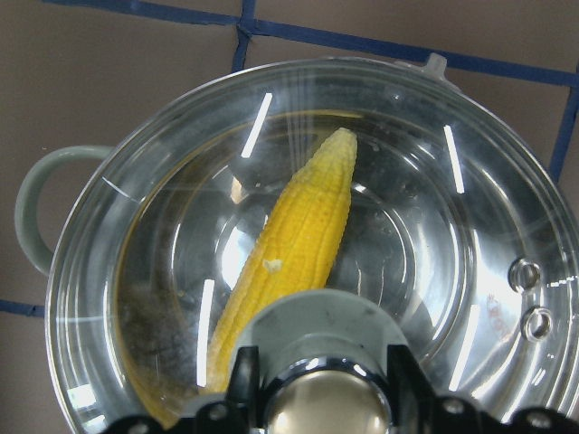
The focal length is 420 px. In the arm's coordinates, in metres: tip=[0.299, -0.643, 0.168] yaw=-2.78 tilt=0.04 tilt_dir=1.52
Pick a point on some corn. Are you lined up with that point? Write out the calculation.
Corn: pixel (290, 261)
Where the gripper would land: (323, 371)
Gap right in the image ~ -0.014 m
Gap up in the image ~ 0.026 m
Image right, in the arm's axes = (cos(yaw), sin(yaw)) = (cos(-2.78), sin(-2.78)) = (-0.935, -0.354)
Image up, in the arm's axes = (-sin(yaw), cos(yaw)) = (0.354, -0.935)
Move = gap right * image right + gap up * image up = -0.014 * (-0.935, -0.354) + 0.026 * (0.354, -0.935) = (0.022, -0.019) m
Goal = tip + move = (0.299, -0.643) + (0.022, -0.019) = (0.321, -0.662) m
Distance to move = sqrt(0.022**2 + (-0.019)**2) = 0.029 m
Lined up (within 0.02 m)? 0.029 >= 0.02, so no
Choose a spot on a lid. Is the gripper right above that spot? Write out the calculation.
Lid: pixel (451, 235)
Where the gripper would land: (323, 371)
Gap right in the image ~ 0.083 m
Gap up in the image ~ 0.034 m
Image right, in the arm's axes = (cos(yaw), sin(yaw)) = (cos(-2.78), sin(-2.78)) = (-0.935, -0.354)
Image up, in the arm's axes = (-sin(yaw), cos(yaw)) = (0.354, -0.935)
Move = gap right * image right + gap up * image up = 0.083 * (-0.935, -0.354) + 0.034 * (0.354, -0.935) = (-0.066, -0.061) m
Goal = tip + move = (0.299, -0.643) + (-0.066, -0.061) = (0.233, -0.704) m
Distance to move = sqrt((-0.066)**2 + (-0.061)**2) = 0.090 m
Lined up (within 0.02 m)? 0.090 >= 0.02, so no
